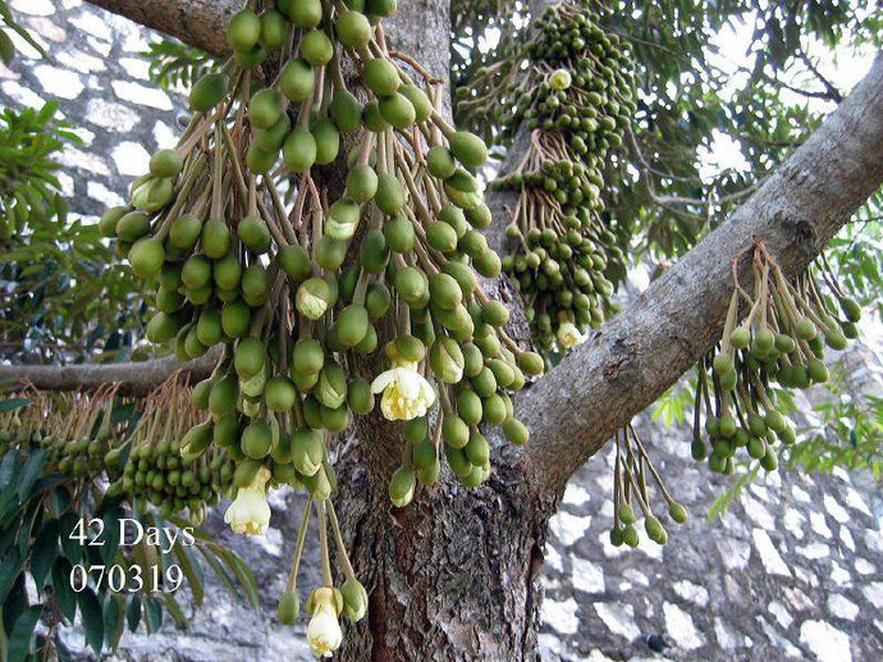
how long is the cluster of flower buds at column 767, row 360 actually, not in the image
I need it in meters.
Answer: Probably 0.239 m.
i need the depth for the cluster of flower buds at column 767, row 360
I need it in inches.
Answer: I'd estimate 51.4 in.
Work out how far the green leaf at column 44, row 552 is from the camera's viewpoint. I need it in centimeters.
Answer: About 157.2 cm from the camera.
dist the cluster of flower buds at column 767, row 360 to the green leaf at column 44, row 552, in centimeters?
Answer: Looks like 87.6 cm.
